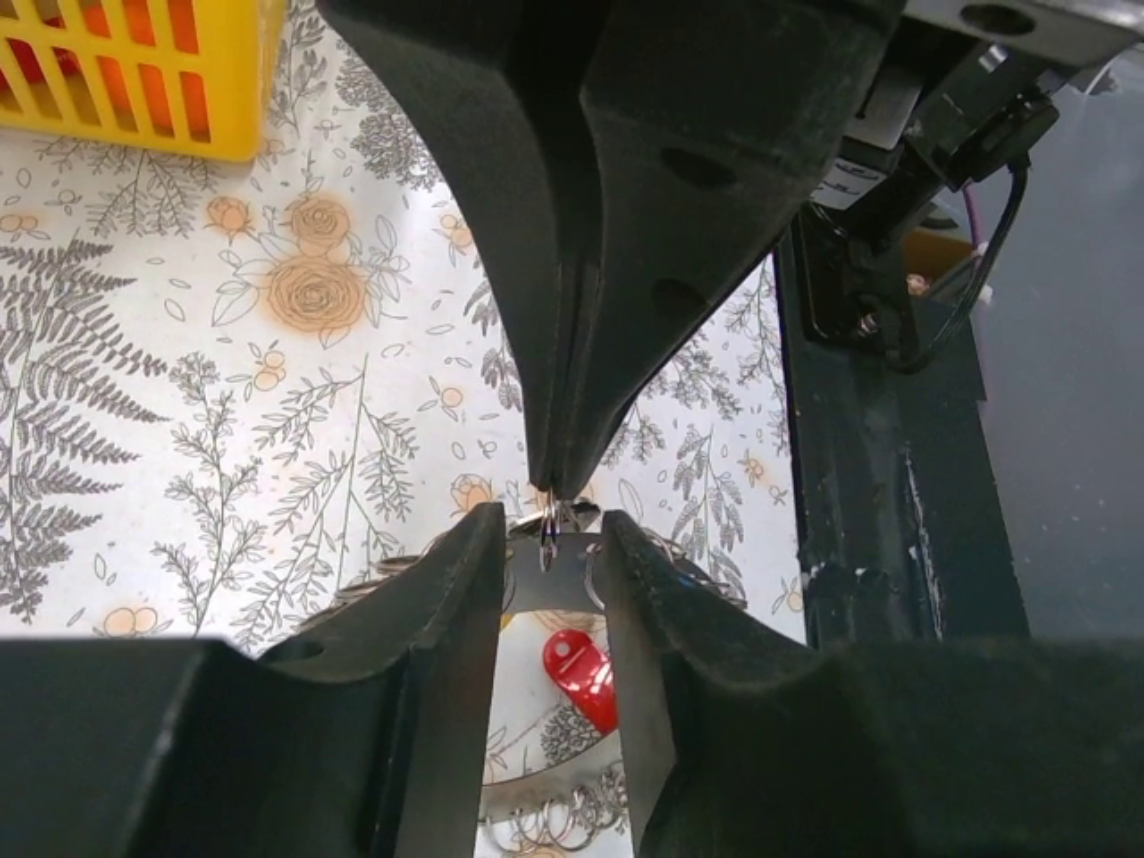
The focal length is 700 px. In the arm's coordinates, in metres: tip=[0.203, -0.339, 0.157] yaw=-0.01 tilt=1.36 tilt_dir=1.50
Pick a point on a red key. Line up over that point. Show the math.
Red key: pixel (578, 665)
Where the gripper would land: (551, 520)
Gap right in the picture: about 0.045 m
Gap up in the picture: about -0.009 m
Picture right, in the arm's axes = (cos(yaw), sin(yaw)) = (cos(-0.01), sin(-0.01)) = (1.000, -0.010)
Picture up, in the arm's axes = (-sin(yaw), cos(yaw)) = (0.010, 1.000)
Move = gap right * picture right + gap up * picture up = 0.045 * (1.000, -0.010) + (-0.009) * (0.010, 1.000) = (0.045, -0.009) m
New position = tip + move = (0.203, -0.339) + (0.045, -0.009) = (0.248, -0.348) m
Length of the move = sqrt(0.045^2 + (-0.009)^2) = 0.046 m
Lined up already (within 0.02 m)? 0.046 >= 0.02, so no
